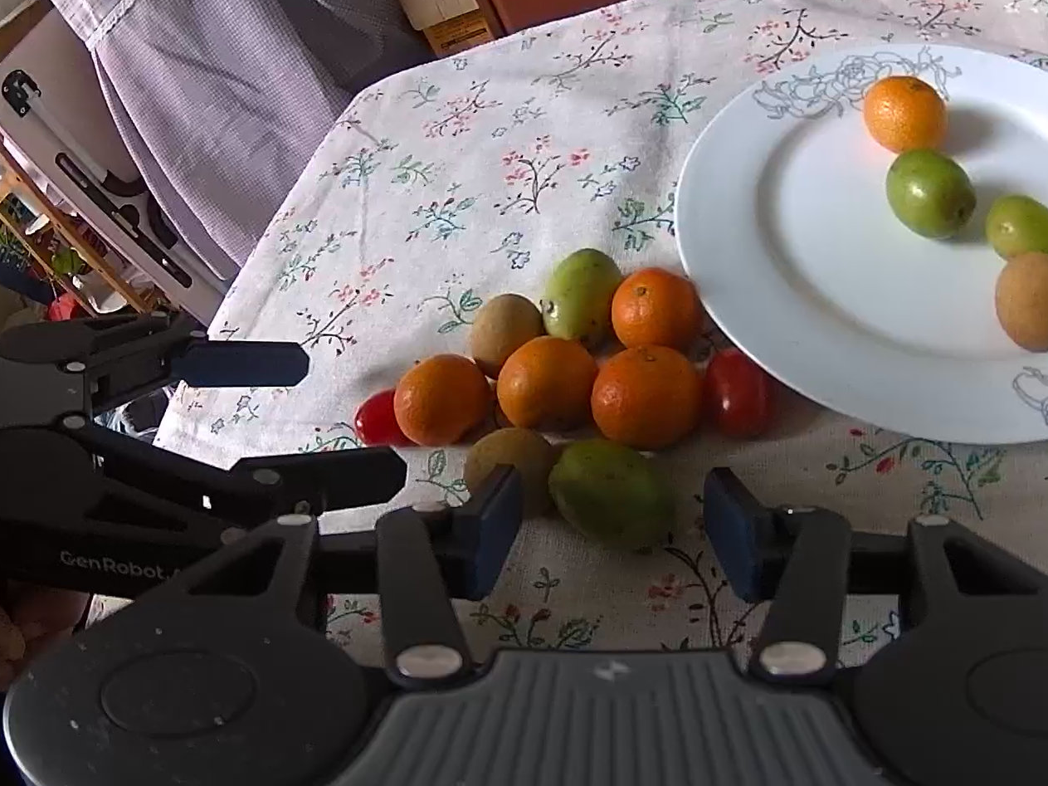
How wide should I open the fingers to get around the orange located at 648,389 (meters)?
Around 0.031m across.
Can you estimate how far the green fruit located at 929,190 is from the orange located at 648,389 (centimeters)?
Best guess: 11.1cm.
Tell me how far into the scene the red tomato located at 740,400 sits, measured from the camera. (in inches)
The camera is 6.6in from the red tomato located at 740,400.
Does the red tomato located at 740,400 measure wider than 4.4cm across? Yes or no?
no
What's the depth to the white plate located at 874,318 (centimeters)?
Somewhere near 18.1cm.
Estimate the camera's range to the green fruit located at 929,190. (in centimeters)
17.6cm.
